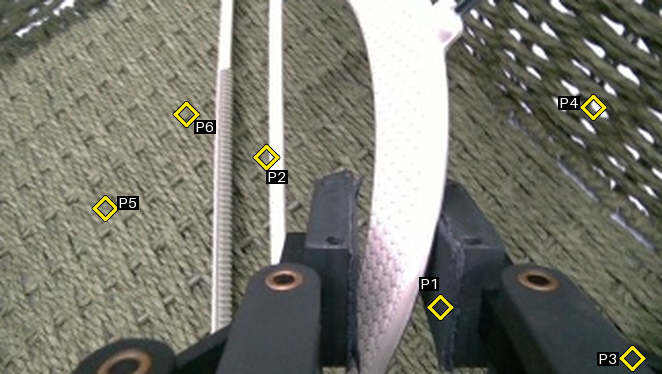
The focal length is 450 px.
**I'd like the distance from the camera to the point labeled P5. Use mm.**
206 millimeters

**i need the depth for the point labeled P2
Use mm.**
203 millimeters

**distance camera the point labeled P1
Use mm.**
81 millimeters

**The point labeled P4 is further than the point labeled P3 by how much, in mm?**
94 millimeters

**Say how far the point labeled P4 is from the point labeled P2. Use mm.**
130 millimeters

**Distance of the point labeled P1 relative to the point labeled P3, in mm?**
32 millimeters

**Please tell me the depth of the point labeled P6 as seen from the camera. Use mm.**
218 millimeters

